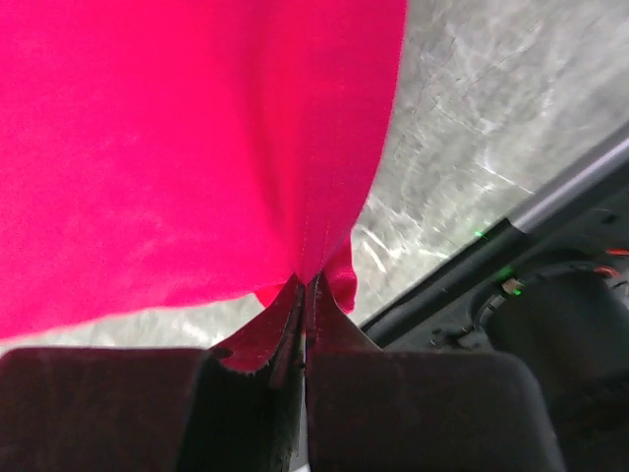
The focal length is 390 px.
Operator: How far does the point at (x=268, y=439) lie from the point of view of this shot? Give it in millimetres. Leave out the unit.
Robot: 62
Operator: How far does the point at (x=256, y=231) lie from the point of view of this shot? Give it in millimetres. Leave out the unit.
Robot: 151
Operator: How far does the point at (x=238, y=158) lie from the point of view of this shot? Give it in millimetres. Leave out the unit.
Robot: 130
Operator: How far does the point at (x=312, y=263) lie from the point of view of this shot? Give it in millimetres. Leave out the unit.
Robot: 150
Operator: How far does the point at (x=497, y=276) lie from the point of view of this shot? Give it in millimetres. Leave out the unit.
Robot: 191
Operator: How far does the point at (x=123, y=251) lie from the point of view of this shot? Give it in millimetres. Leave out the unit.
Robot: 151
